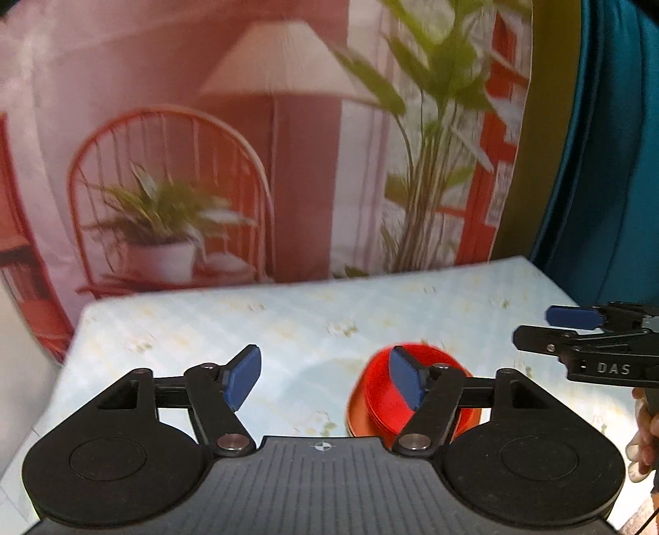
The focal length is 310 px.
Operator: the depth at the point at [244, 96]?
[A] 41cm
[B] 17cm
[C] 26cm
Robot: [A] 41cm
Operator: Give the depth of the point at [278, 225] relative to the camera.
[A] 87cm
[B] 36cm
[C] 56cm
Robot: [C] 56cm
Operator: Need depth of the point at [442, 202] from the camera.
[A] 94cm
[B] 153cm
[C] 58cm
Robot: [C] 58cm
Operator: Let me know the depth of the point at [189, 321].
[A] 45cm
[B] 28cm
Robot: [A] 45cm
